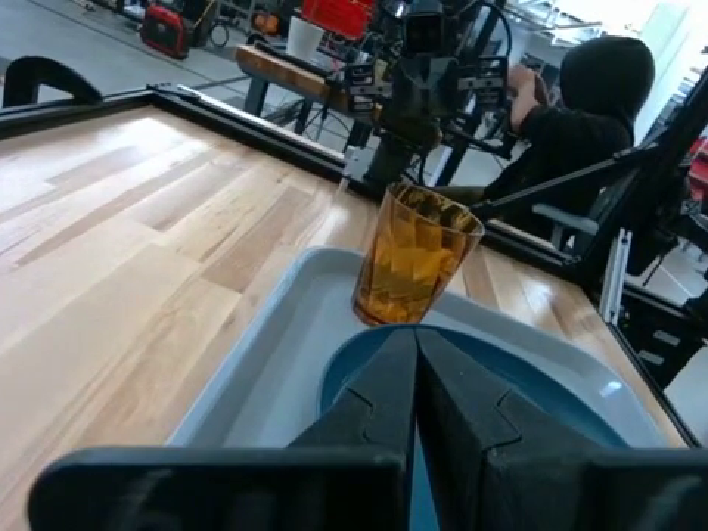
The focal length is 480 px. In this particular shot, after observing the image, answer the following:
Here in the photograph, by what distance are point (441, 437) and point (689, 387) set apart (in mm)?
3413

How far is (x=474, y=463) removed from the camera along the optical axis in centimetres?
6.4

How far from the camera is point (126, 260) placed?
1.254ft

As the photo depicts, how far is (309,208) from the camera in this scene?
24.23 inches

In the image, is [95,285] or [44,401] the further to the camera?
[95,285]

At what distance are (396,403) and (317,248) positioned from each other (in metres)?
0.427

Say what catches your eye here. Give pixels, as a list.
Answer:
- person (593,103)

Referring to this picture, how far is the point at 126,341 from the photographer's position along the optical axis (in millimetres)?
309

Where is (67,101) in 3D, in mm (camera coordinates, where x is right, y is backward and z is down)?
(-338, -576, -194)

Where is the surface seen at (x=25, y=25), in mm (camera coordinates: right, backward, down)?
(-2624, -3923, -1920)

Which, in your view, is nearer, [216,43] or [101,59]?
[101,59]

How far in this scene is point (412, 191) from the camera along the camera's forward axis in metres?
0.454

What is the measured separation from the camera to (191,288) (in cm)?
38.3

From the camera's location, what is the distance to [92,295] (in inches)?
13.12

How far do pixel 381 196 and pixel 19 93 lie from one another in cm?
47.2

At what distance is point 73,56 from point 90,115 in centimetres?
386.1

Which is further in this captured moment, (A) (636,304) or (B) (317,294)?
(A) (636,304)

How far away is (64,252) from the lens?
1.185 feet
